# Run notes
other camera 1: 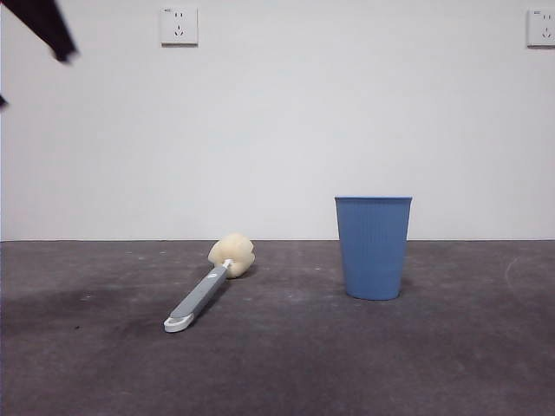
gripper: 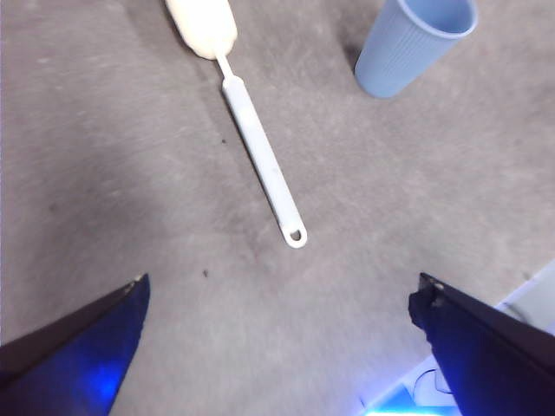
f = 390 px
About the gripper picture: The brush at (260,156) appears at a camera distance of 34.3 centimetres.
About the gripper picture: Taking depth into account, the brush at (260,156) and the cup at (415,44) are 16.7 centimetres apart.
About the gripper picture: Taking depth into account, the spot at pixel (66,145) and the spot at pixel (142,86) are 8.3 centimetres apart.
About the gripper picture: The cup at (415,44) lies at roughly 34.7 centimetres from the camera.
